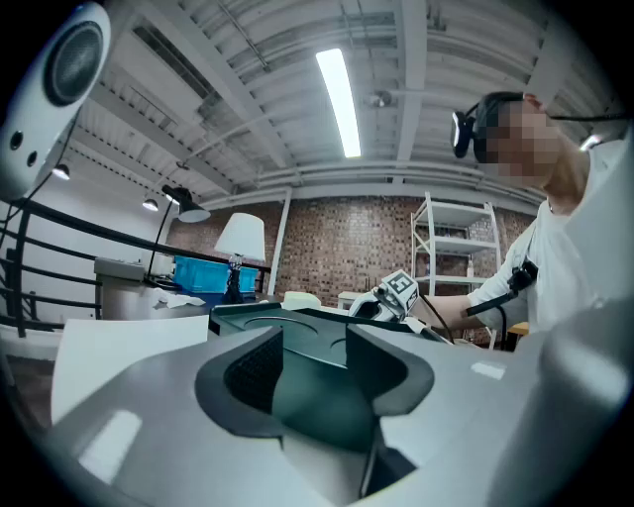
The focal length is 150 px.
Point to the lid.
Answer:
[296, 322]

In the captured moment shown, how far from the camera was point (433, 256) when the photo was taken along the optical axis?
53.21 inches

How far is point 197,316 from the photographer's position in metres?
0.30

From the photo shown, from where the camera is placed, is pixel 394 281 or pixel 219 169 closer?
pixel 394 281

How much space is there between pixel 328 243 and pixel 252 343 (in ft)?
8.10

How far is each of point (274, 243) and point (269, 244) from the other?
116 millimetres

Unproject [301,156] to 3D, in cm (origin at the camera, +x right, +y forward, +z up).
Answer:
(-28.4, 247.4, 177.5)

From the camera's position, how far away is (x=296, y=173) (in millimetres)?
2501

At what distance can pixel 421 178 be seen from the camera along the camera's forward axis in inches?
79.76

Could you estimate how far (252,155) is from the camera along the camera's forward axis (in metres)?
2.50

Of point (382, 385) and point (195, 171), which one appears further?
point (195, 171)

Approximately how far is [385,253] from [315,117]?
2.27 m

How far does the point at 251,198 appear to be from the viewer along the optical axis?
3.29m

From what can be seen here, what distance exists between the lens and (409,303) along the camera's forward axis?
0.33m

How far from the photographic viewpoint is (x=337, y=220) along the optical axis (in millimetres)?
2555

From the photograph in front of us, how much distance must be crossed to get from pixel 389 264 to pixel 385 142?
74.99 inches

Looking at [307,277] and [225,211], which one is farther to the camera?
[225,211]

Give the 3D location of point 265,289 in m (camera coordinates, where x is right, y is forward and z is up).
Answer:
(-0.940, 2.631, -0.678)
